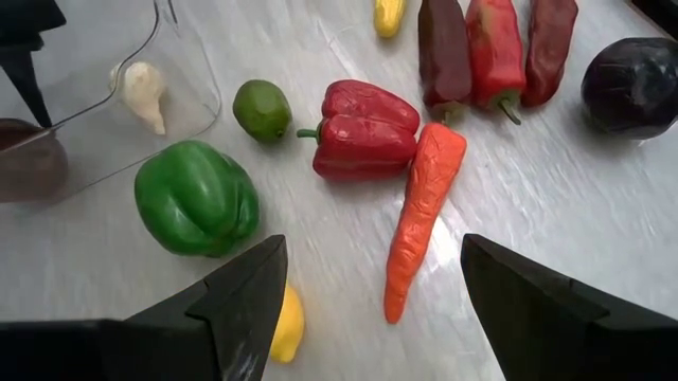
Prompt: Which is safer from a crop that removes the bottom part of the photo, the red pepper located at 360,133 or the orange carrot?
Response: the red pepper

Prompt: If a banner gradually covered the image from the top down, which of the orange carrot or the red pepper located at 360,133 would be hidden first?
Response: the red pepper

